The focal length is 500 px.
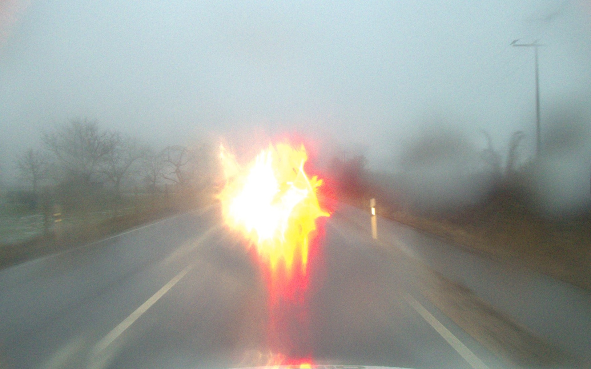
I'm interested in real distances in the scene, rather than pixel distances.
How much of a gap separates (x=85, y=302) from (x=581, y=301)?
6968 mm

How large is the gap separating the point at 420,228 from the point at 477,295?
470 inches

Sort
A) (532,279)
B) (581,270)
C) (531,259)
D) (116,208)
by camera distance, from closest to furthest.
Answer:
1. (532,279)
2. (581,270)
3. (531,259)
4. (116,208)

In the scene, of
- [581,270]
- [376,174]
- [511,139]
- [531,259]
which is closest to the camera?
[581,270]

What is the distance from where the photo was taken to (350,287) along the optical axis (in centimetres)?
740

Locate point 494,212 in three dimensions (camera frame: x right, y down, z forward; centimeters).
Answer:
(632, 95, 1616)

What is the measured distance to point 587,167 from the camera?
1615 inches

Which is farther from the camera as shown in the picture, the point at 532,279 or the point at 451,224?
the point at 451,224

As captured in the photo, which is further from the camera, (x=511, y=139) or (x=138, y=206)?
(x=138, y=206)

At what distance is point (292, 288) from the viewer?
7.04 m

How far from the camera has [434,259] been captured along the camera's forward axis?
416 inches

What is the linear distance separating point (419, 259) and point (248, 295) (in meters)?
5.23

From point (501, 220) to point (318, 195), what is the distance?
7.66 m

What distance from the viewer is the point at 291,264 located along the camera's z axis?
66.3ft

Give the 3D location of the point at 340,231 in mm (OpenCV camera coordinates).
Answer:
(1244, 1466, 15311)

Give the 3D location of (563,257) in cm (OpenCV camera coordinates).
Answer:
(582, 160, 1100)

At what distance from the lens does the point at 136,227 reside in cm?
1902

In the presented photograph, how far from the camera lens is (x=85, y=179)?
61.1m

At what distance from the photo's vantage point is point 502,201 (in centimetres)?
1557

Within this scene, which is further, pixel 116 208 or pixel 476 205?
pixel 116 208

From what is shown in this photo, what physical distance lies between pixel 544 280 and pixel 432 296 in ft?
10.0

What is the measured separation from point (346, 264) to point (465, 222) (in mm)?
9742

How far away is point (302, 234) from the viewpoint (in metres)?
20.4
